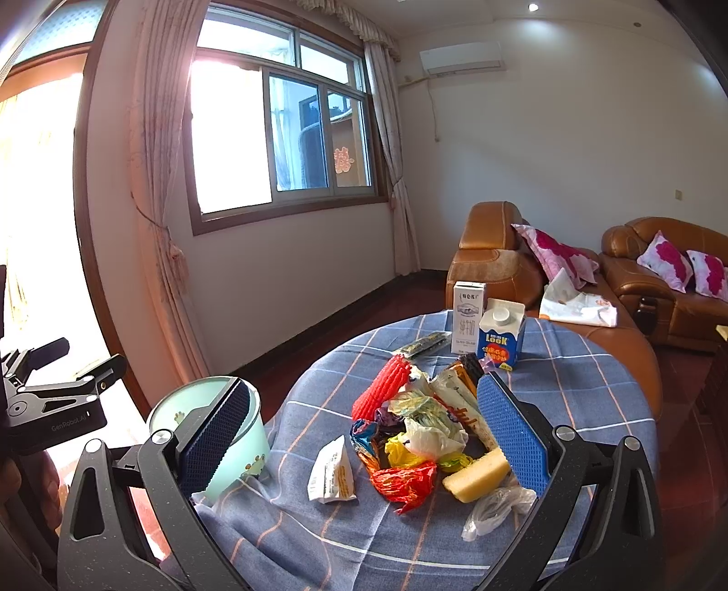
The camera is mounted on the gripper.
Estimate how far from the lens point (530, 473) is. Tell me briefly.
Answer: 0.061 m or so.
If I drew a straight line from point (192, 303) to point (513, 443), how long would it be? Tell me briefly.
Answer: Somewhere around 1.244 m.
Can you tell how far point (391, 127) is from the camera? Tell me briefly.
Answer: About 2.197 m from the camera.
